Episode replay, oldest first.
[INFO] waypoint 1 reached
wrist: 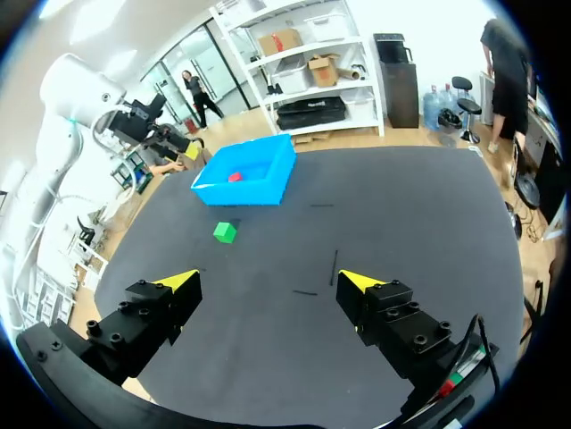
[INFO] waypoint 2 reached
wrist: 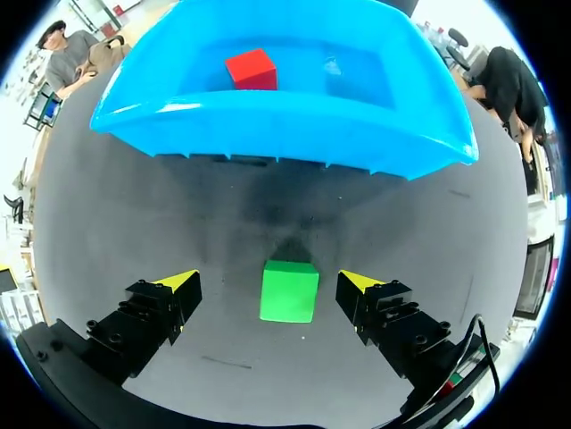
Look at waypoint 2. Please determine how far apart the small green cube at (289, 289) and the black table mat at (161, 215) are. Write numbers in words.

eleven centimetres

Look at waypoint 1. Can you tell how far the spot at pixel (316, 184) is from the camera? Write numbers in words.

thirty-nine centimetres

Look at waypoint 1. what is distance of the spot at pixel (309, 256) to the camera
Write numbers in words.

twenty-nine centimetres

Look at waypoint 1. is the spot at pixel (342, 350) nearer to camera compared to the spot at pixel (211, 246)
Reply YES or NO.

YES

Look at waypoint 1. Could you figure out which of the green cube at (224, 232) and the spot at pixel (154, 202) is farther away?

the spot at pixel (154, 202)

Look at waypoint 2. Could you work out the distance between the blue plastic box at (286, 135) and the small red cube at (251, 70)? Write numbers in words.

six centimetres

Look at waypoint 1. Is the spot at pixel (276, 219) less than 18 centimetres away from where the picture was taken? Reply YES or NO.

NO

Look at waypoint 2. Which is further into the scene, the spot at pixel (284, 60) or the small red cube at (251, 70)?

the spot at pixel (284, 60)

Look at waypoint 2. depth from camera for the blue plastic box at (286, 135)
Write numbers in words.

nine centimetres

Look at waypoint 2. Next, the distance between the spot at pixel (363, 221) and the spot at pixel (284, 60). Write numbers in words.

sixteen centimetres

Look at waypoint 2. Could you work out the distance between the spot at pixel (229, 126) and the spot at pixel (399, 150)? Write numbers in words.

nine centimetres

